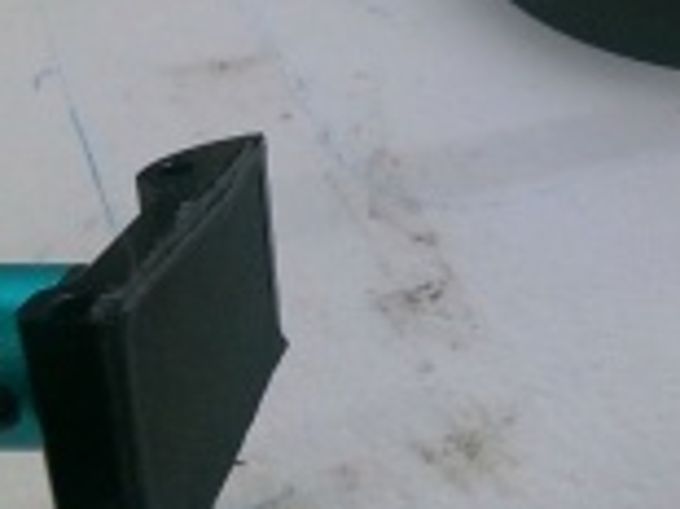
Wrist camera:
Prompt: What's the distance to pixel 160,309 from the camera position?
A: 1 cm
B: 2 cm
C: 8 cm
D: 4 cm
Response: C

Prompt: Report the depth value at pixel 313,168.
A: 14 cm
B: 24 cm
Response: B

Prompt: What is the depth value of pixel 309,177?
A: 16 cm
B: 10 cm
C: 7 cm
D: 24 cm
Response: D

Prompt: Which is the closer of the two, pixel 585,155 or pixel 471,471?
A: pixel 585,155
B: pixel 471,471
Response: B

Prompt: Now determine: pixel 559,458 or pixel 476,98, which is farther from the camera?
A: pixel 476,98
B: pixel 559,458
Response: A

